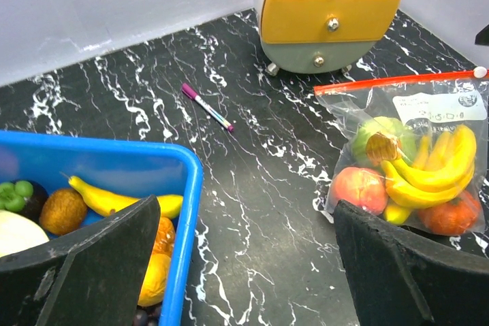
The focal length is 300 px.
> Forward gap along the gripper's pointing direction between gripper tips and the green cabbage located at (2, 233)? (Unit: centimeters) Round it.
~7 cm
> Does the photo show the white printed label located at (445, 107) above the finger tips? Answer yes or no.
yes
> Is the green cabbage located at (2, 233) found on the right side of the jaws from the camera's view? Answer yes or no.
no
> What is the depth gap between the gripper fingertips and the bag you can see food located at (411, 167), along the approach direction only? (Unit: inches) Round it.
~7 in
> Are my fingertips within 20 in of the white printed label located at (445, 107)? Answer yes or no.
yes
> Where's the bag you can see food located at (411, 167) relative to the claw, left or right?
right
